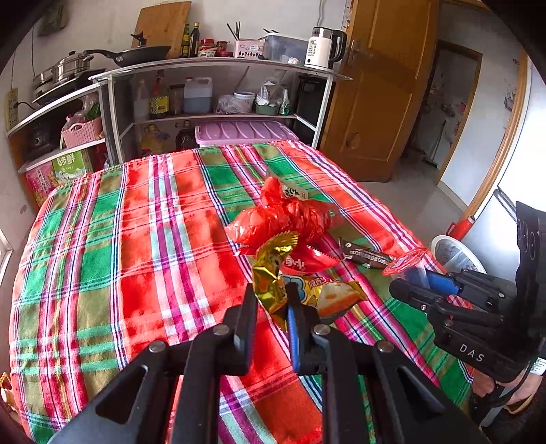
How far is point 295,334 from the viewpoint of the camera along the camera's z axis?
0.08 m

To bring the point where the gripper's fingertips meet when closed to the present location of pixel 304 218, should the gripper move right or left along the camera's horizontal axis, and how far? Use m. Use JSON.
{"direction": "right", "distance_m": 0.033}

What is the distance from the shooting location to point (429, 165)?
2.54 meters

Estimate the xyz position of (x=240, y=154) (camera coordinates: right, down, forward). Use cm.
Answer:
(-5.4, -14.5, 35.9)

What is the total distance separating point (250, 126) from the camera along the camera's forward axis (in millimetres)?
1073

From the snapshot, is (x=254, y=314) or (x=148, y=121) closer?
(x=254, y=314)

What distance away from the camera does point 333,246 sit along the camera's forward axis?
0.23 m

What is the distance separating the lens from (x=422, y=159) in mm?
2485

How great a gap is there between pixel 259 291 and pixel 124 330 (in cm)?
12.9

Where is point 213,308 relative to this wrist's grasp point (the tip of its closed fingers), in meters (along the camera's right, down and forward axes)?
(-0.047, 0.026, 0.031)

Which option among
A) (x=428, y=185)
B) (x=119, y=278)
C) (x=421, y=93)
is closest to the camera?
(x=119, y=278)

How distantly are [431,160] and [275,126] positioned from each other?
309.1 cm

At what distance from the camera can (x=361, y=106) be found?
1.01 meters

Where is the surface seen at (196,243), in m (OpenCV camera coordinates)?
(-0.076, 0.008, 0.207)

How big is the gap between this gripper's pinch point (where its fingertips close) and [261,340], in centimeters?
5.2

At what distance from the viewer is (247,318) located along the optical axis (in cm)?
8.4

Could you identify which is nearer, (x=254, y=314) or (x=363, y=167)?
(x=254, y=314)

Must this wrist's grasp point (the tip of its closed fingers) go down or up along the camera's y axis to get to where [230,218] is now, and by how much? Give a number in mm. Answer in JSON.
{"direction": "up", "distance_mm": 54}

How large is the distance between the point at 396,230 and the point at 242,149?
0.30 meters

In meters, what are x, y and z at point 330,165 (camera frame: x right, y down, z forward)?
(0.117, -0.136, 0.385)

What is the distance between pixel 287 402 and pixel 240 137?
1.02 m

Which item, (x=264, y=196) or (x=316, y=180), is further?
(x=316, y=180)

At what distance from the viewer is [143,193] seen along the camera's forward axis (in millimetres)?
249

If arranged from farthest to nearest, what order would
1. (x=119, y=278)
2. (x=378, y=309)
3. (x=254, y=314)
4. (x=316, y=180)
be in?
1. (x=316, y=180)
2. (x=378, y=309)
3. (x=119, y=278)
4. (x=254, y=314)

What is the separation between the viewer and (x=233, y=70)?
95.8cm

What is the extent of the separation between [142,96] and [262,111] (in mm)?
682

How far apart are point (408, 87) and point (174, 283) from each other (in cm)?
165.5
